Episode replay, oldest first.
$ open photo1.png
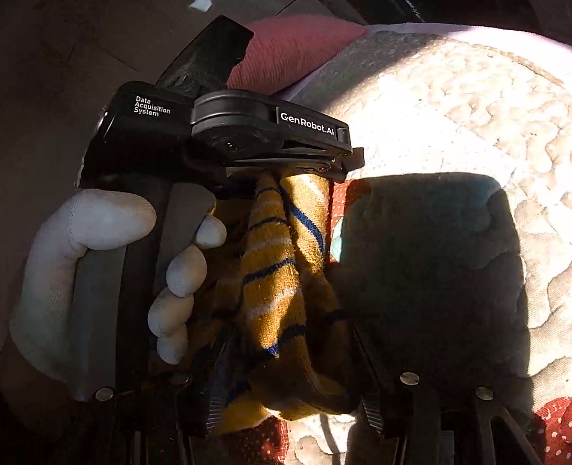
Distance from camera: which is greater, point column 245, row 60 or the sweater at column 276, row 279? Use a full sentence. Checking point column 245, row 60 against the sweater at column 276, row 279, the farther from the camera turns out to be point column 245, row 60.
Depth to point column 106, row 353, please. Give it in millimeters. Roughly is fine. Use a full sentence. The distance between the lens and point column 106, row 353 is 83 mm.
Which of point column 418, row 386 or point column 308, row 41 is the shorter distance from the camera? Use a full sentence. Comparing point column 418, row 386 with point column 308, row 41, the nearer to the camera is point column 418, row 386.
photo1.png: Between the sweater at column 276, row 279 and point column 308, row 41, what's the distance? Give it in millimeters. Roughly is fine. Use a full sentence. The sweater at column 276, row 279 and point column 308, row 41 sit about 465 mm from each other.
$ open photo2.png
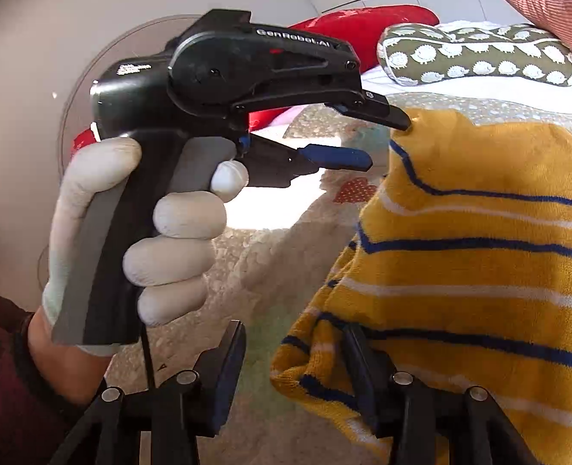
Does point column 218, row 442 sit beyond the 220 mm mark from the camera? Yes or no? No
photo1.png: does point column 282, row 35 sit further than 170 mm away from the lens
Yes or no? Yes
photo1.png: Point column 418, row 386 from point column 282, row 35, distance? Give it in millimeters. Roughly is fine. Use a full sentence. Point column 418, row 386 and point column 282, row 35 are 516 mm apart.
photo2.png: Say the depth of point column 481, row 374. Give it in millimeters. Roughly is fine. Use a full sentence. The range from the camera to point column 481, row 374 is 90 mm.
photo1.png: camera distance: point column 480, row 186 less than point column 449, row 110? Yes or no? Yes
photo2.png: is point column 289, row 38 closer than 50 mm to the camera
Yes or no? No
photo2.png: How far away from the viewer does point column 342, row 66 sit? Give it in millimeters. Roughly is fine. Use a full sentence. Point column 342, row 66 sits 111 mm from the camera.
